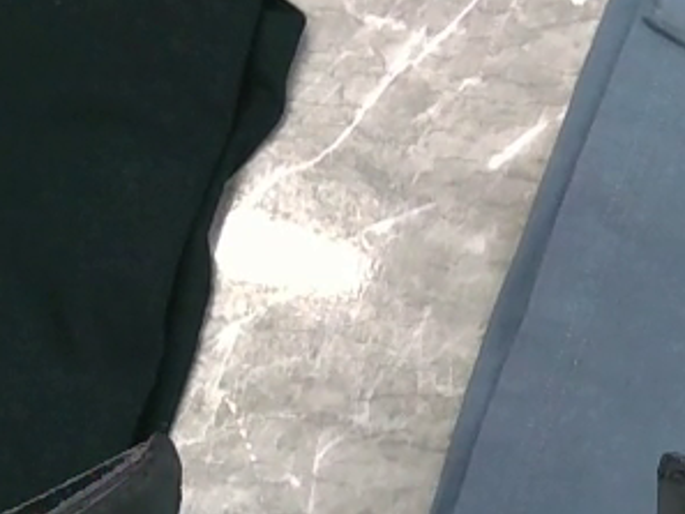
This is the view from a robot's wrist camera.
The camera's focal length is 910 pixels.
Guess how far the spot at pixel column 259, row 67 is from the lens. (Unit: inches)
12 in

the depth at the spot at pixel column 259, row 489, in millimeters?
290 mm

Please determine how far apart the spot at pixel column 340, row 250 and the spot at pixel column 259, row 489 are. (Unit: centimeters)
8 cm

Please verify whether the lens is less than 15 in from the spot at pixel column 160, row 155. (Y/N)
Y

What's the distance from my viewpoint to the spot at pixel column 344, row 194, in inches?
12 in

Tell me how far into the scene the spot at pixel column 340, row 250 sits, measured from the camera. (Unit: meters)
0.30 m

